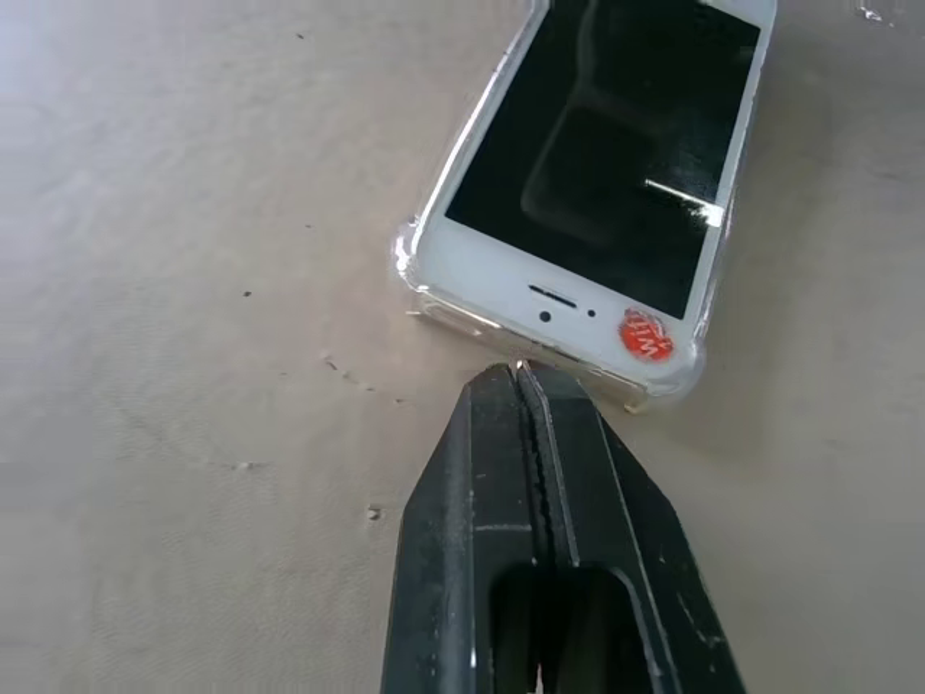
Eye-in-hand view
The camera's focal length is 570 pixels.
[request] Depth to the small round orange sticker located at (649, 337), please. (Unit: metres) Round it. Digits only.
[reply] 0.11
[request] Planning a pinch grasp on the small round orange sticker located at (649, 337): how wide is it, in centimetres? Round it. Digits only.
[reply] 1
